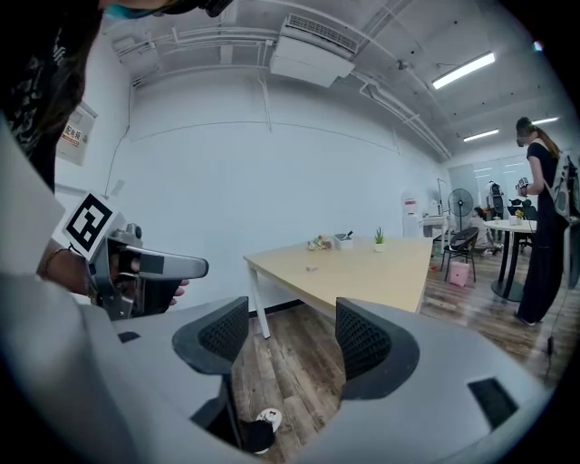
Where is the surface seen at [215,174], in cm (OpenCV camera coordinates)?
(-71.6, -57.2, 119.6)

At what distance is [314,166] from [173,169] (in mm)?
1546

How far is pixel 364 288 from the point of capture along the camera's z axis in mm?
346

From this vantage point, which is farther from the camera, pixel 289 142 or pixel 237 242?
pixel 289 142

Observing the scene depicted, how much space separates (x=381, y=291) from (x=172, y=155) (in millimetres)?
1877

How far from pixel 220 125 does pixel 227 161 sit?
1.569 feet

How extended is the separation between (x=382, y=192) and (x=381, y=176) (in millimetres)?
281

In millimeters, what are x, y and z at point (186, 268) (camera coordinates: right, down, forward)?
(-115, 41, 131)

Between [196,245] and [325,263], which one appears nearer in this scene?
[325,263]

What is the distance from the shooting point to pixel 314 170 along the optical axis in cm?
152.2

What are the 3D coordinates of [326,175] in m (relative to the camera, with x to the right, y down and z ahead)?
(0.473, -0.703, 1.576)

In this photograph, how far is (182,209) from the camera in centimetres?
110.9

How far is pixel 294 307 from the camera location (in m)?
1.45

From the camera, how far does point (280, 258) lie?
0.82 meters

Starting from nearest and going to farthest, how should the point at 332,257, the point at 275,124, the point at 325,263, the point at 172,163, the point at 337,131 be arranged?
the point at 325,263 < the point at 332,257 < the point at 172,163 < the point at 275,124 < the point at 337,131

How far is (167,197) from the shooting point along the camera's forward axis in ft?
3.46

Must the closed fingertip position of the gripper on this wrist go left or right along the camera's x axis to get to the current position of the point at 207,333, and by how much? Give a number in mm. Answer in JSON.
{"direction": "left", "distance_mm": 32}

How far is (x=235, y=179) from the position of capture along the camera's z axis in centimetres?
125.7

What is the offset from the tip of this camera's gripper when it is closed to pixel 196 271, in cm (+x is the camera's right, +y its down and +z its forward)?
(-10.1, -0.7, 3.4)

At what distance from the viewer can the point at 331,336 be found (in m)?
0.95

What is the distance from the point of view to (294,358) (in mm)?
788

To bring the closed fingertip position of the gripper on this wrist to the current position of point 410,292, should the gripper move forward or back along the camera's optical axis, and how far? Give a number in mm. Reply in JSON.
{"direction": "forward", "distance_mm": 161}

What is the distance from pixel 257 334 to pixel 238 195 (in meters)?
1.33

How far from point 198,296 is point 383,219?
267.3 cm

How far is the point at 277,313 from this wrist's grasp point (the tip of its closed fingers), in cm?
152.3

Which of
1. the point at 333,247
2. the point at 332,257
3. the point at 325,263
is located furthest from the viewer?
the point at 333,247
